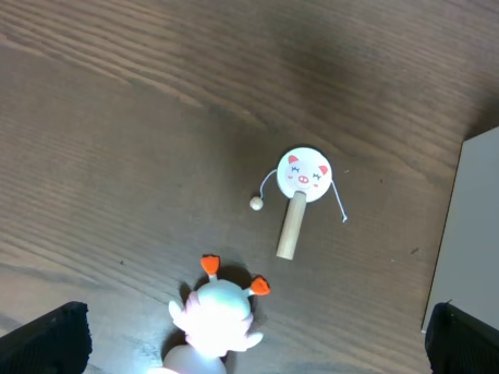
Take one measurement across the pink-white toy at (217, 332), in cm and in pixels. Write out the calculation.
Physical size ≈ 6.8 cm
Endpoints: (173, 319), (255, 344)
Size in the image = √((255 - 173)² + (344 - 319)²) = 86 px
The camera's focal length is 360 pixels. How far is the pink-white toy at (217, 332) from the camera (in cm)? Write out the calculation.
Distance from the camera = focal length · physical size / size in the image = 360 · 6.8 / 86 = 28.5 cm
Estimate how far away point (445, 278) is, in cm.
30.9
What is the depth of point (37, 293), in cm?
30.5
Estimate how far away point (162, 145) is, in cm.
32.8
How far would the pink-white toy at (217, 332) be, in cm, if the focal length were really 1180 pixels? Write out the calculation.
Distance from the camera = focal length · physical size / size in the image = 1180 · 6.8 / 86 = 93.3 cm
